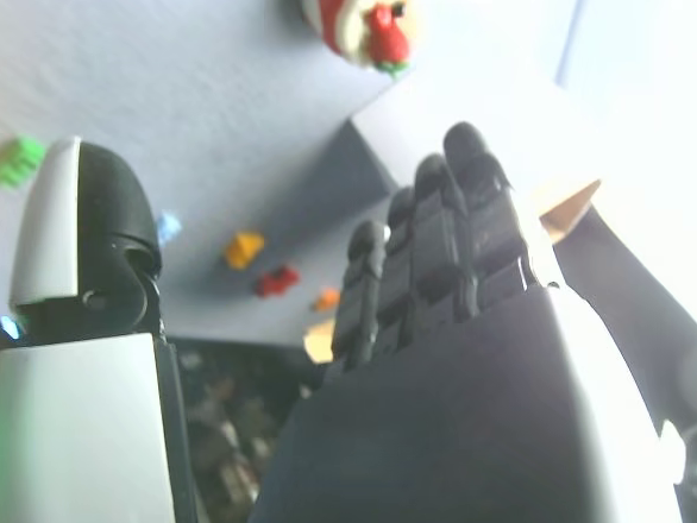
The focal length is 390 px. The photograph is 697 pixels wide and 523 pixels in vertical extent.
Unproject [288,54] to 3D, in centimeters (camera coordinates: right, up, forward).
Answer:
(-4.0, 13.9, 27.4)

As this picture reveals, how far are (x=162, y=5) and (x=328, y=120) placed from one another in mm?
155

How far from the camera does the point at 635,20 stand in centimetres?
36.2

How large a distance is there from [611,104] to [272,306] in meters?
0.532

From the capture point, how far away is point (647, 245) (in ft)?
1.786

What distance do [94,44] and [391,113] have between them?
0.692 feet

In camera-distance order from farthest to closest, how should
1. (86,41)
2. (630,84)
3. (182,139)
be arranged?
(630,84) → (182,139) → (86,41)

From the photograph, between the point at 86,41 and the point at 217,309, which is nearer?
the point at 86,41

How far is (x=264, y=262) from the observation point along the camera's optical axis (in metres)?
0.499

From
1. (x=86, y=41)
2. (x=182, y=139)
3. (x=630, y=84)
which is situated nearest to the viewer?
(x=86, y=41)

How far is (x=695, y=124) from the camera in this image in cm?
38.6

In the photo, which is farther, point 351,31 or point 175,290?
point 175,290

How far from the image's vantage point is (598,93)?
0.451 m

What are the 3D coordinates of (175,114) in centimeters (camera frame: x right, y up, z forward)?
(-11.4, 9.6, 27.0)

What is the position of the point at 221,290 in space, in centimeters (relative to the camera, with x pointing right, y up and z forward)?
(-16.2, -3.8, 50.9)

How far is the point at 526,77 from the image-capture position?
0.312m

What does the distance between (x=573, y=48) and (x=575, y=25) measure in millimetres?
30

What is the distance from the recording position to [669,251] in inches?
20.41

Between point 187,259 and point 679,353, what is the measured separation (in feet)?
2.258

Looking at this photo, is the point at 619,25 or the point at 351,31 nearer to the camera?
the point at 351,31

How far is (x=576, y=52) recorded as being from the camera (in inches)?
17.26

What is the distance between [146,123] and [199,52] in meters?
0.058

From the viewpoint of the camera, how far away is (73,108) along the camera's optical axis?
0.770ft
